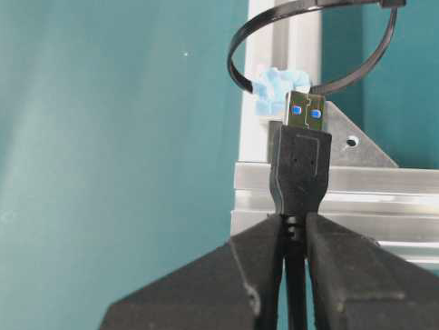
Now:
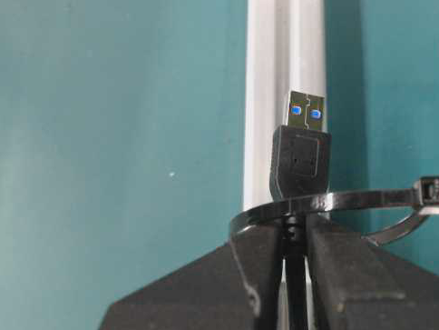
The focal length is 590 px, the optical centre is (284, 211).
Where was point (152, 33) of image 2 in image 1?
out of view
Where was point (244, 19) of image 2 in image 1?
out of view
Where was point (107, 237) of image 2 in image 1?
[126, 99]
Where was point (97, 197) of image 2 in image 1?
[119, 67]
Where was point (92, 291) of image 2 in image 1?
[111, 141]
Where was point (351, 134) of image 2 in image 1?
[347, 20]
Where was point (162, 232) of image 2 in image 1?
[175, 95]
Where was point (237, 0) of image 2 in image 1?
out of view
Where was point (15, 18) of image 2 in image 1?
out of view
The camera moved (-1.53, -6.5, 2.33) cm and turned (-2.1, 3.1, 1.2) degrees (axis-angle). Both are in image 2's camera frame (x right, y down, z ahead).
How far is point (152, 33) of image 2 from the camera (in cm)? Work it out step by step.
Match in image 1: out of view, so can't triangulate
Depth by eye ≈ 25.3 cm
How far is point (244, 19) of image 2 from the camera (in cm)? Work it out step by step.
Match in image 1: out of view, so can't triangulate
Depth by eye ≈ 25.8 cm
